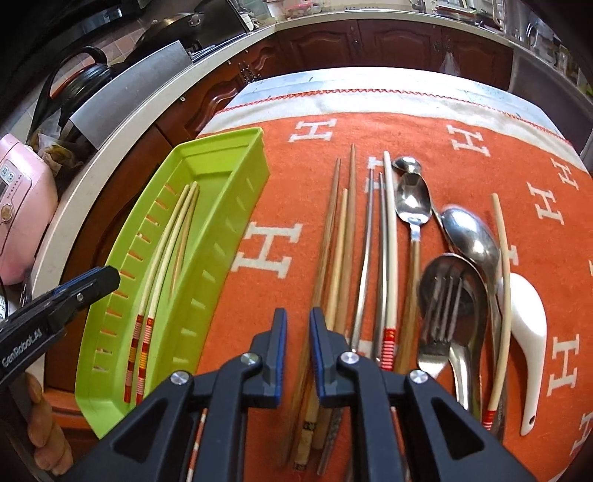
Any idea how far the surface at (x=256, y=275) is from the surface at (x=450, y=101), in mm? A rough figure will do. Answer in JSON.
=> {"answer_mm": 332}
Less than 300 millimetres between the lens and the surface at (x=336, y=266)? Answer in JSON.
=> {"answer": true}
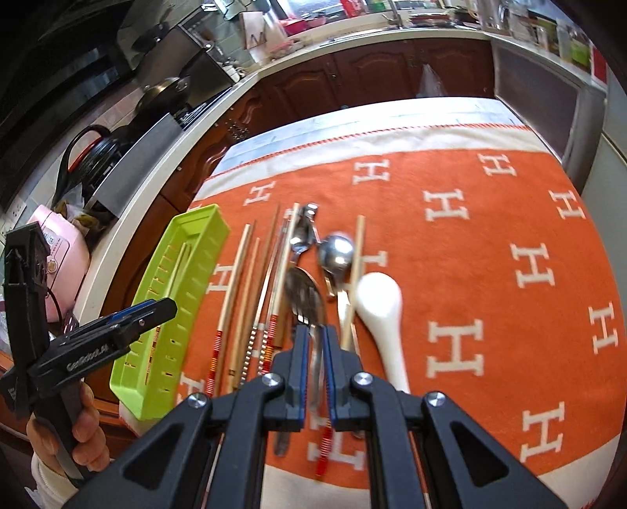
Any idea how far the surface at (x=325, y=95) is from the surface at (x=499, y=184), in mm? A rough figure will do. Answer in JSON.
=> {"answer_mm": 1013}
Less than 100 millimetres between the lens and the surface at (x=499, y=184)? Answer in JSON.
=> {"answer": false}
